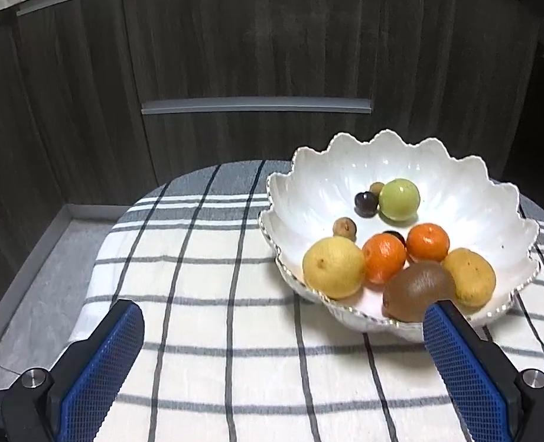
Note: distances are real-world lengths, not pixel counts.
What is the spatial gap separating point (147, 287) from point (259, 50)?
24.40 inches

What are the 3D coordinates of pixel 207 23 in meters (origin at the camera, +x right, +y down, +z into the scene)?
(-0.149, -0.444, 0.726)

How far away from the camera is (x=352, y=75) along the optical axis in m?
0.781

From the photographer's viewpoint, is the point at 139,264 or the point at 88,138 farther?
the point at 88,138

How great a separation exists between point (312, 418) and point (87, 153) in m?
1.000

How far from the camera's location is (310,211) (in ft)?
1.328

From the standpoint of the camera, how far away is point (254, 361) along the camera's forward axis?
292 mm

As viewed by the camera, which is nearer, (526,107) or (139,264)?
(139,264)

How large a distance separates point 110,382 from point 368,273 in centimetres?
27.5

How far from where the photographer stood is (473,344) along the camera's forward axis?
8.3 centimetres

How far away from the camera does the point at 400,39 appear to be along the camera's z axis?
0.708 m

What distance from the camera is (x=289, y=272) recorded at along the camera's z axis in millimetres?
278

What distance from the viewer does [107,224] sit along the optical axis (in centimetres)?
117.5

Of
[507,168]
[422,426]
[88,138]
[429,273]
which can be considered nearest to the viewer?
[422,426]

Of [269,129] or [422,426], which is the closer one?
[422,426]

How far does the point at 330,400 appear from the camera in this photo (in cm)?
26.1

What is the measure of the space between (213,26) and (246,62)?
11.7 centimetres

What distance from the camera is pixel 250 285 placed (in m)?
0.357

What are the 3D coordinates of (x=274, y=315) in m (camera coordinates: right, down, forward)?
(0.002, 0.087, 0.330)

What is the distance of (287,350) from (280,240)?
10.2cm

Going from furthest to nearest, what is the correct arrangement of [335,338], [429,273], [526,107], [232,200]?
[526,107] > [232,200] > [335,338] > [429,273]

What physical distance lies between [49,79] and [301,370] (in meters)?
0.984

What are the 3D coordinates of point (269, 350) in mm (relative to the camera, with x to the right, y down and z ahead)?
(-3, 112, 301)
